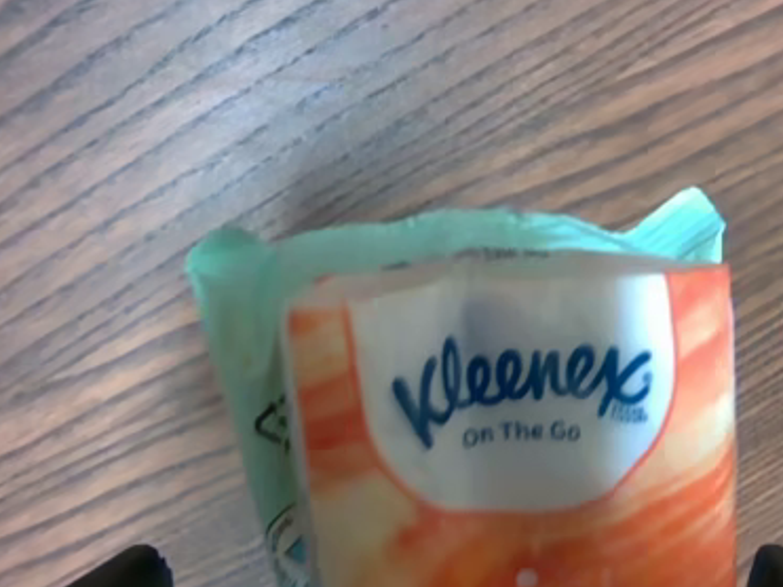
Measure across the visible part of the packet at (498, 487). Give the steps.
Real size ≈ 5.3 cm
Opposite edges: (304, 490), (733, 484)
Size in the image = √((733 - 304)² + (490 - 484)²) = 429 px
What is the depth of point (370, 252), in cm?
19.0
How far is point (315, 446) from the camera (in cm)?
8.2
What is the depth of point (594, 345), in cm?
7.6
